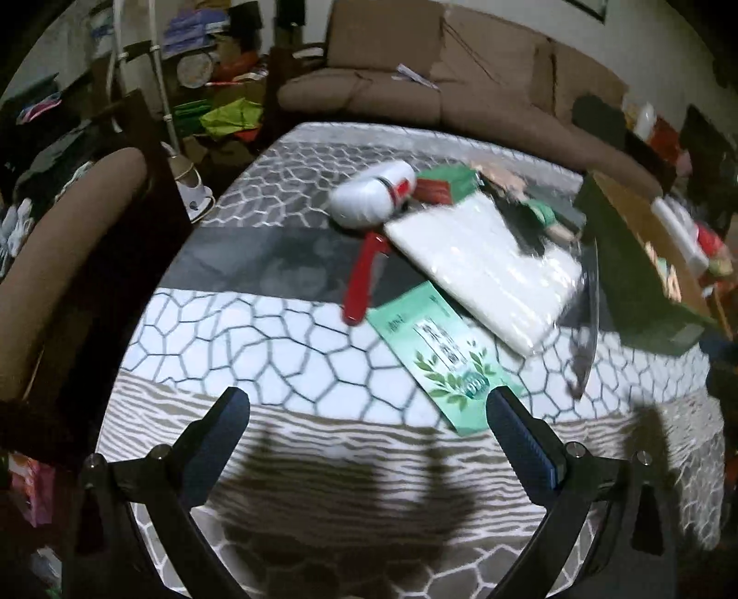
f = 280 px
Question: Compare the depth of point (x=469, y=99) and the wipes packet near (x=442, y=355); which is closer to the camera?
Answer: The wipes packet near (x=442, y=355) sits closer.

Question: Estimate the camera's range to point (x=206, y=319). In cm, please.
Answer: Somewhere near 21.7 centimeters.

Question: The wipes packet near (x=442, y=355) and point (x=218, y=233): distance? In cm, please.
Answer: My estimate is 26.0 centimeters.

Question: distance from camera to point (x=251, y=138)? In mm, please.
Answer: Roughly 1011 millimeters.

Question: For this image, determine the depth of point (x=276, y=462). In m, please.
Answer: Roughly 0.159 meters.

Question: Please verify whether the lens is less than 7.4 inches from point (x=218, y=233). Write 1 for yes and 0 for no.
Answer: 0

